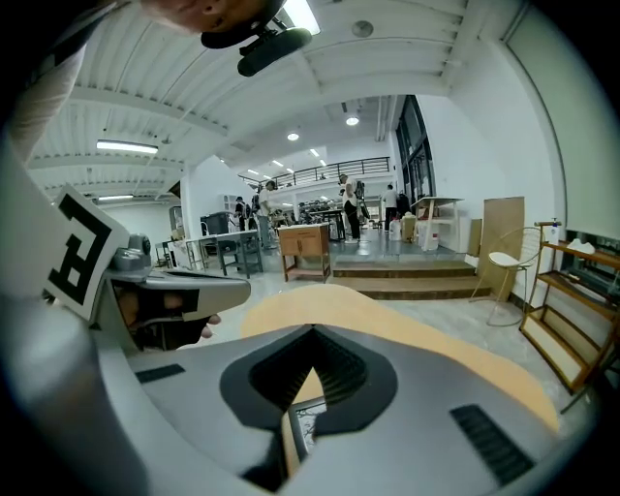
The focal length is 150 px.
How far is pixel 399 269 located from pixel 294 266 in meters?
1.473

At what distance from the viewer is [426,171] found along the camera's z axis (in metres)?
3.141

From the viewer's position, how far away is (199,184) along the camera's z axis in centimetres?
324.6

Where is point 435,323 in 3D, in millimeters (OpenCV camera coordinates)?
(942, 551, 865)

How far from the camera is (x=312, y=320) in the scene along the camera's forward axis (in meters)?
0.478

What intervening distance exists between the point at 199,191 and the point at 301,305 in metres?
4.471

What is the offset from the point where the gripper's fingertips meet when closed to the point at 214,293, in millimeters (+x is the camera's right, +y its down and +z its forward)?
(-78, -17, 5)

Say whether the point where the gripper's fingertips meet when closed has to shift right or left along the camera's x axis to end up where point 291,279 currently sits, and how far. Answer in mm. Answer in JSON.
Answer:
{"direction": "left", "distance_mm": 316}

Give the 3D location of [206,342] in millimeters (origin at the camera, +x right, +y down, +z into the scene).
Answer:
(-843, 723, 903)

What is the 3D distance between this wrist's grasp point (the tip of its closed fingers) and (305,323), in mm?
409

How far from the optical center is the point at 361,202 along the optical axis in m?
3.063

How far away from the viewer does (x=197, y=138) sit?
2080 millimetres

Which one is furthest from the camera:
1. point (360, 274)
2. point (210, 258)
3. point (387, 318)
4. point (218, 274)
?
point (210, 258)

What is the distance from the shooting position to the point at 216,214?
3.200 m

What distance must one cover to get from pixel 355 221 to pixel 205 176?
14.420 ft

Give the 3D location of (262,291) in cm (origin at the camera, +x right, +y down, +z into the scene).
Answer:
(-66.3, 51.7, 182.1)

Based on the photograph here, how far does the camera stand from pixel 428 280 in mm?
1342

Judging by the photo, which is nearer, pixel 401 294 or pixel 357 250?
pixel 401 294

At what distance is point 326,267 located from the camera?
1.954 m

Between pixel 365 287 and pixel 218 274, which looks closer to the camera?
pixel 365 287

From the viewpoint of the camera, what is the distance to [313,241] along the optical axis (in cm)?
176.0

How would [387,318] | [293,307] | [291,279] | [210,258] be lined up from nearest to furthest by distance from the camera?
1. [387,318]
2. [293,307]
3. [291,279]
4. [210,258]

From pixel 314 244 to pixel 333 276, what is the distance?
0.470 metres

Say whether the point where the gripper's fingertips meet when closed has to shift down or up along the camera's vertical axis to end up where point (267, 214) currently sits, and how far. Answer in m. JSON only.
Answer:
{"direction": "up", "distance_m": 0.875}

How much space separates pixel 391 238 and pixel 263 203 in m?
2.973

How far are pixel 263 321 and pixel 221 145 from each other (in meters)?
3.513

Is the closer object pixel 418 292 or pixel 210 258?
pixel 418 292
